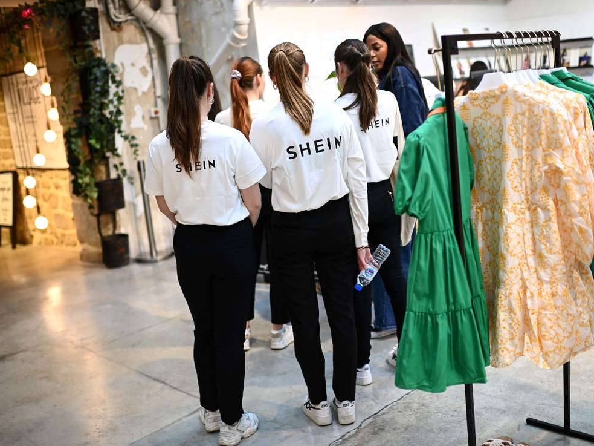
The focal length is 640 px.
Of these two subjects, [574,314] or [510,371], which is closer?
[574,314]

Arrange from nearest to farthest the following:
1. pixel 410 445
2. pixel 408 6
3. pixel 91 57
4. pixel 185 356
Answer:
pixel 410 445 → pixel 185 356 → pixel 91 57 → pixel 408 6

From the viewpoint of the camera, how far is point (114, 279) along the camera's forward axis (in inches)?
245

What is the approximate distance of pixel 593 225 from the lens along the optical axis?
86.1 inches

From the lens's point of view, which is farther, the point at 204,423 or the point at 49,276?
the point at 49,276

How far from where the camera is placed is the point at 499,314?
2162mm

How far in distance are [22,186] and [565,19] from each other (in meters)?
8.08

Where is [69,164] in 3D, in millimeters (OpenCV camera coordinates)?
(-2305, -588, 6588)

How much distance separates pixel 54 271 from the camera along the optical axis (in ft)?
22.5

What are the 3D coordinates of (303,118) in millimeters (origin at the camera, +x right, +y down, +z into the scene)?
(25, -425, 2624)

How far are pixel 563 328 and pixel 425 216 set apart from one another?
2.02 feet

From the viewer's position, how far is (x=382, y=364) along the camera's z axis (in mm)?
3572

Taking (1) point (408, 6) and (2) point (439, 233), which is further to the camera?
(1) point (408, 6)

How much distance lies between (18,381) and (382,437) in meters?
2.38

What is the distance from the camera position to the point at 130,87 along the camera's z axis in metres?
6.80

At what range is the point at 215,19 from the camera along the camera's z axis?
6.43 meters

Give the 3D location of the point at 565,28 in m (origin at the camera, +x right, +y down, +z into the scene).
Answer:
(3.96, -2.87, 9.43)

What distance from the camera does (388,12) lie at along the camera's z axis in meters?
7.79

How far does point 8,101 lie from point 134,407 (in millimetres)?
6343

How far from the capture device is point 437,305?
2.08 metres

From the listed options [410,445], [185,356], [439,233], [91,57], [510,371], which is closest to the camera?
[439,233]

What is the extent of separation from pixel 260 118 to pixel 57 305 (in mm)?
3564

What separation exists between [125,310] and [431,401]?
291 centimetres
